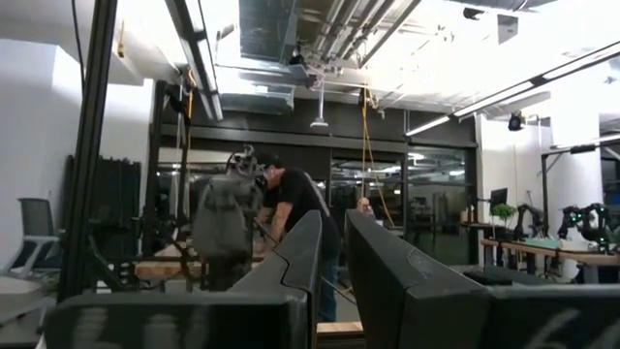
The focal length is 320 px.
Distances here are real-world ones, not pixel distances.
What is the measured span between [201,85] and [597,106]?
5384 mm

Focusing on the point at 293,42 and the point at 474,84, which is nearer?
the point at 293,42

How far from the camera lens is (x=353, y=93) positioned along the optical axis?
201.34 inches

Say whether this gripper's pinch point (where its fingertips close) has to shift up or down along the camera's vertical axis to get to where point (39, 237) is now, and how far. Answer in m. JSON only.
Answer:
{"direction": "down", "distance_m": 0.562}

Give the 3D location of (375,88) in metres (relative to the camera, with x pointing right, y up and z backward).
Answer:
(1.022, 1.274, -4.856)

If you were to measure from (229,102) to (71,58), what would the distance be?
2017 mm

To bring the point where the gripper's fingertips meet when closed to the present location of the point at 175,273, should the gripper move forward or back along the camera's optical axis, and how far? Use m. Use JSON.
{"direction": "forward", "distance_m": 1.526}

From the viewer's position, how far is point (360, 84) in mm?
4628

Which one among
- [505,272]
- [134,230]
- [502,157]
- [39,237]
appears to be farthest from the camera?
[502,157]

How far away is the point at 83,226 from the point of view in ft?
2.188

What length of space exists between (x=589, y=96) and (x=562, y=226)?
2.382 meters

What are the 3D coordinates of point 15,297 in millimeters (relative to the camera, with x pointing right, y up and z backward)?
(-3071, -1316, -3298)

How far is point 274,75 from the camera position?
160.49 inches

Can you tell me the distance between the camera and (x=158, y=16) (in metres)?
3.268

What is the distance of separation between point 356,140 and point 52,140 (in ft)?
13.441

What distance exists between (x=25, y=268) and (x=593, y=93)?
270.66 inches

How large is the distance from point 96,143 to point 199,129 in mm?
4805

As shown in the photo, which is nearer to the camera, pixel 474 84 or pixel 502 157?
pixel 474 84

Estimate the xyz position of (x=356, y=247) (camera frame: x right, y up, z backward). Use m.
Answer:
(0.014, -0.023, -0.096)

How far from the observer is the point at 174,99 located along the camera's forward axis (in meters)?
4.281

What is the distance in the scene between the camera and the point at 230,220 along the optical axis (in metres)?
0.361

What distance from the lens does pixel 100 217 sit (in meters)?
1.769

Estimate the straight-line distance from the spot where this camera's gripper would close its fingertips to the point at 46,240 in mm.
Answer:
3585

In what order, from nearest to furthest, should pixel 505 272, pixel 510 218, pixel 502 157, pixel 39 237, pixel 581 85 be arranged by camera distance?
pixel 39 237, pixel 505 272, pixel 510 218, pixel 581 85, pixel 502 157

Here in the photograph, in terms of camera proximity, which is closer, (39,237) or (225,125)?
(39,237)

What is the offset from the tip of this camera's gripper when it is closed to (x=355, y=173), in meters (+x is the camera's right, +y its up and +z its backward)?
(0.766, -0.001, -5.219)

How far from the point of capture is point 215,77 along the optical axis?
399.7 centimetres
